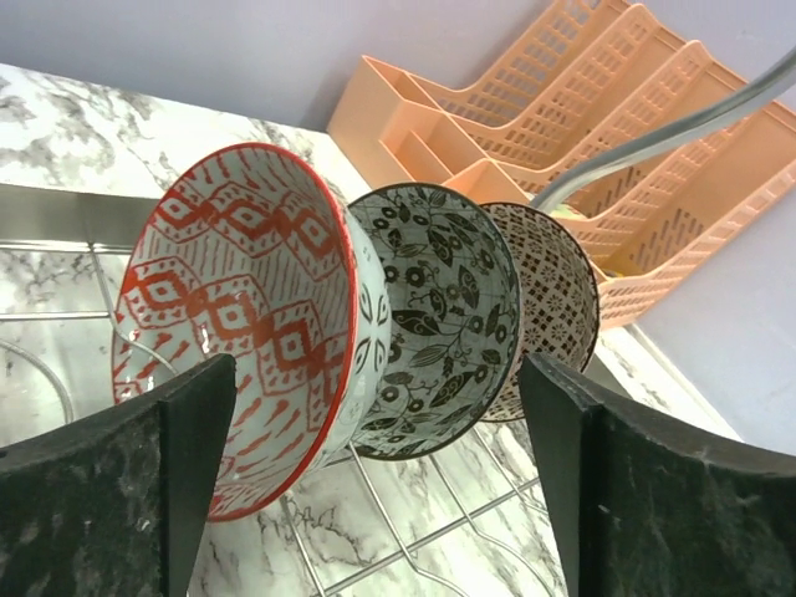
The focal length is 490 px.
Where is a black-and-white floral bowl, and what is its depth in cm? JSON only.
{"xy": [434, 316], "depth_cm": 24.9}
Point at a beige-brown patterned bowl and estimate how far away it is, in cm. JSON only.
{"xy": [547, 306], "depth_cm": 24.9}
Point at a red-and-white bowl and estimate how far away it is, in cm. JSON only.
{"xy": [236, 323], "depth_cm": 19.9}
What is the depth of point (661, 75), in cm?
51.9
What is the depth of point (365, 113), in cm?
49.3
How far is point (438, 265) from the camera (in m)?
0.244
